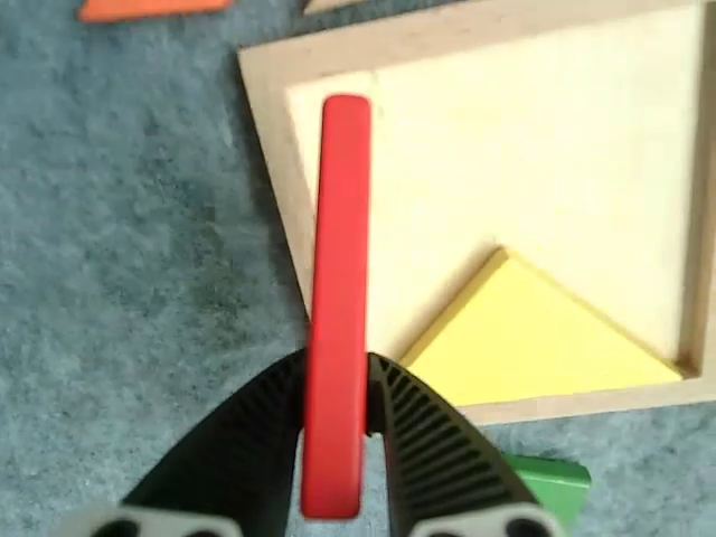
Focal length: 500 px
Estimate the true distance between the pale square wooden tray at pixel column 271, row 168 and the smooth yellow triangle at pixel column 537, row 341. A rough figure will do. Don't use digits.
Eighty-nine millimetres
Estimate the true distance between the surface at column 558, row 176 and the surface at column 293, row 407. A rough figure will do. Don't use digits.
Eighty-nine millimetres
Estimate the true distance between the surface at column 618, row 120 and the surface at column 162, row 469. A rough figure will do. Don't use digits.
One hundred twenty-six millimetres
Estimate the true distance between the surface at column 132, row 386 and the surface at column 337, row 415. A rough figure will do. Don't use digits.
One hundred twelve millimetres
